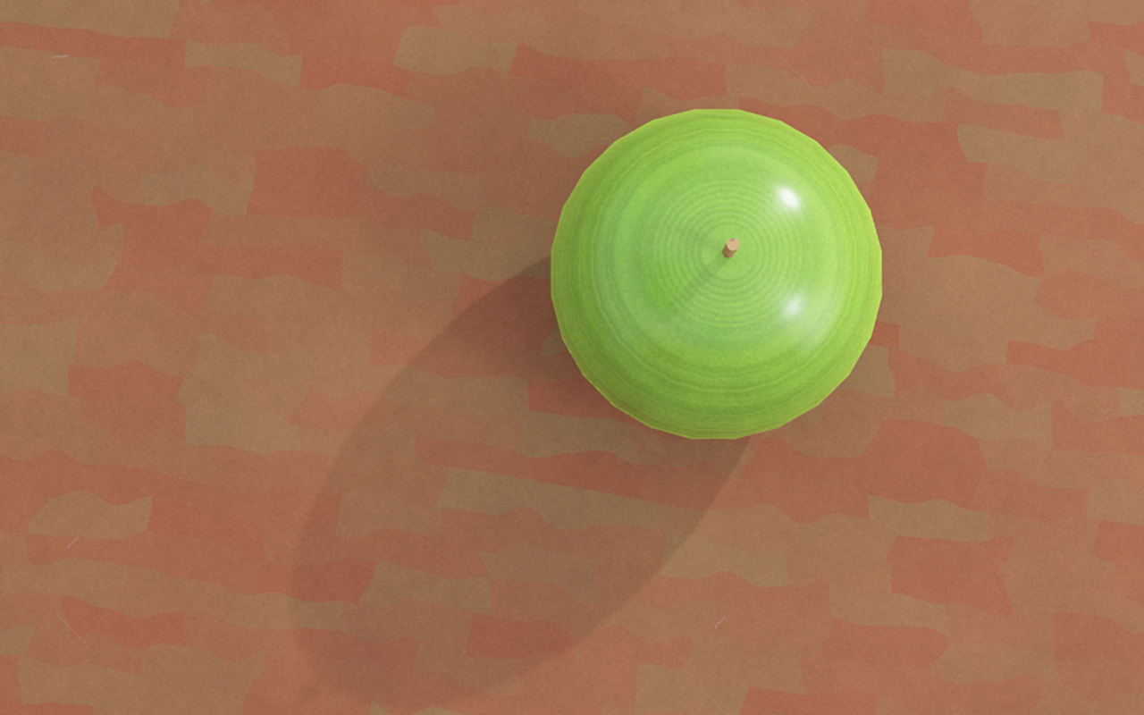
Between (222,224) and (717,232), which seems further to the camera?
(222,224)

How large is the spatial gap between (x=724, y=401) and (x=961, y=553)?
0.290 ft

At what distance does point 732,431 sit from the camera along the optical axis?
359 millimetres

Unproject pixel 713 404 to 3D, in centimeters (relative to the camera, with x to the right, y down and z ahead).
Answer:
(2.9, 1.0, 34.8)

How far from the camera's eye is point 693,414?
35.2cm

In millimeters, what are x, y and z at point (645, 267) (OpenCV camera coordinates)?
(15, -18, 340)

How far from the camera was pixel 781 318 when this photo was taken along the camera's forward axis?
33.9 cm

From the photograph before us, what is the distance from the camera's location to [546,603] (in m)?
0.398

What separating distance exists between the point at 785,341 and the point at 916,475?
0.255 ft

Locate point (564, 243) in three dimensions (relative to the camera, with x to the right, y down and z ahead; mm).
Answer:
(-2, -24, 357)

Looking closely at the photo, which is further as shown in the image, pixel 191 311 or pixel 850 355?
pixel 191 311

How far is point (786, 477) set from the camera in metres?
0.401

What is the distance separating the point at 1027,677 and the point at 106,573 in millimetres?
220

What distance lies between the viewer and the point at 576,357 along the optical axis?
0.364m

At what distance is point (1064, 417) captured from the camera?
0.402 meters

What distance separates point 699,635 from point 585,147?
121 millimetres

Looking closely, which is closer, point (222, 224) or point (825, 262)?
point (825, 262)

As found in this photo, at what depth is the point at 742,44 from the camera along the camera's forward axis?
410mm

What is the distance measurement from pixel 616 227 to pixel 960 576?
0.127m

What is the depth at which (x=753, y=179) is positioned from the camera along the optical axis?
1.121 feet

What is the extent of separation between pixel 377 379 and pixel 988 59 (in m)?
0.168
